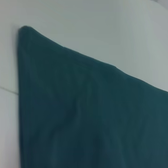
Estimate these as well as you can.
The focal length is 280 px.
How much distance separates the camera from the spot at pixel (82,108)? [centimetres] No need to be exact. Its depth is about 38 centimetres.
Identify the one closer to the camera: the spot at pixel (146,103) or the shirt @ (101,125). That would be the shirt @ (101,125).
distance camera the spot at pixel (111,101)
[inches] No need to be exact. About 17 inches.
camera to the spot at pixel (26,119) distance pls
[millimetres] Its depth is about 303 millimetres.
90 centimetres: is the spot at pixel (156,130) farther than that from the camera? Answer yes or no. No.
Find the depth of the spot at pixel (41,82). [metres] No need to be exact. It's roughly 0.35 metres from the lens.
